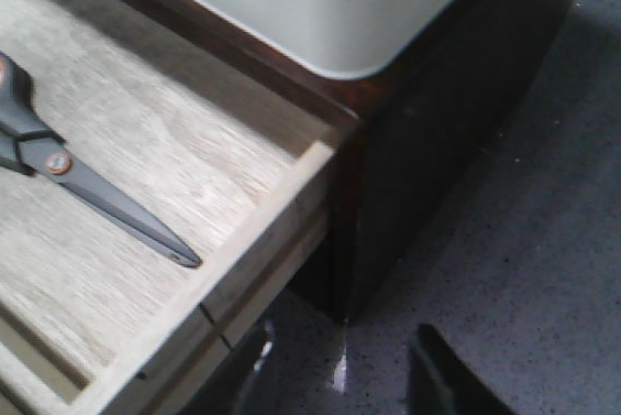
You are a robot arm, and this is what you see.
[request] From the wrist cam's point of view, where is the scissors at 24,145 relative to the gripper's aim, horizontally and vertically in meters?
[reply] 0.145 metres left, then 0.014 metres up
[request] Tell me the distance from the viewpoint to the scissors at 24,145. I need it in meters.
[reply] 0.249 metres
